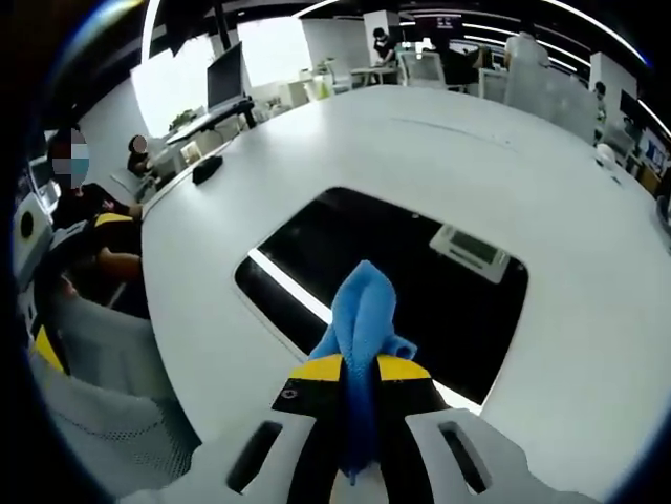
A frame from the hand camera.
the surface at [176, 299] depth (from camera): 7.3 inches
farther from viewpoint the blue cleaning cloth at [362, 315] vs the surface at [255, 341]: The surface at [255, 341]
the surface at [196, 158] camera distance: 118.6 inches
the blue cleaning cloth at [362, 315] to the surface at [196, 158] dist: 173.6 inches
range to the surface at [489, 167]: 10.0 inches
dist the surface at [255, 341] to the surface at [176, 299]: 4.9 inches
